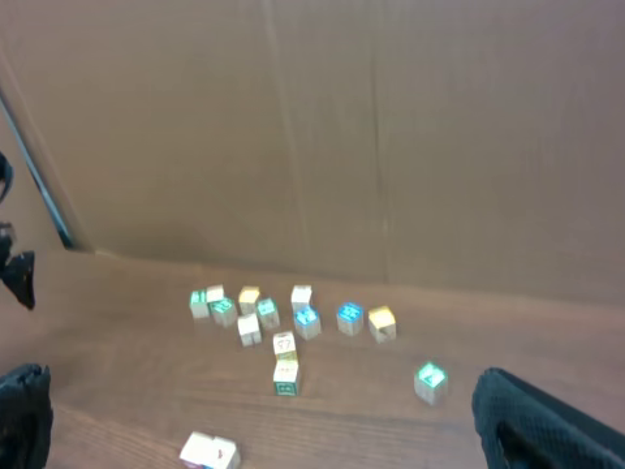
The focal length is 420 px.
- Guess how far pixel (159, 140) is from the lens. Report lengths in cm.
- 78.5 cm
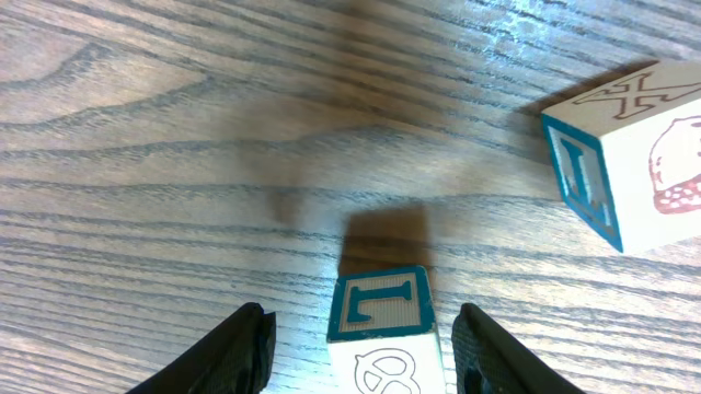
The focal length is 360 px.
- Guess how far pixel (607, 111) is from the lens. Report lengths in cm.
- 7.6 cm
